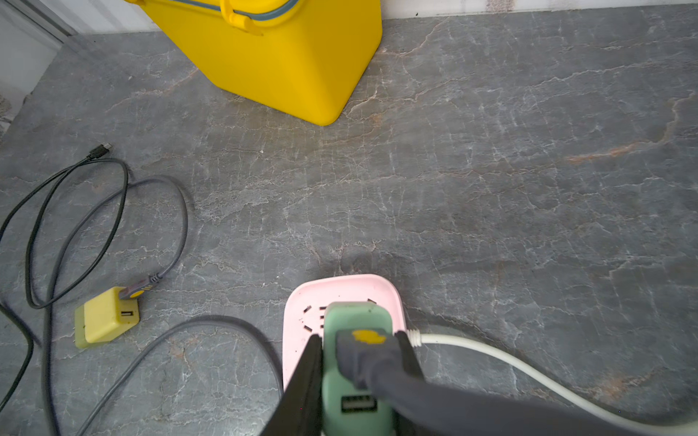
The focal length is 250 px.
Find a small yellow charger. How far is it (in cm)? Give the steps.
Pixel: (107, 315)
Edge pixels: (93, 298), (114, 338)
Size in pixels = √((114 − 93)² + (338 − 298)²) = 45 px
True size ≈ 4.4 cm
Distance from the camera = focal length × true size ÷ size in pixels = 250 × 4.4 ÷ 45 = 24.4 cm
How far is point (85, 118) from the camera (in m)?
0.390
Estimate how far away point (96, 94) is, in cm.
40.4
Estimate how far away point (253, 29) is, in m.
0.175
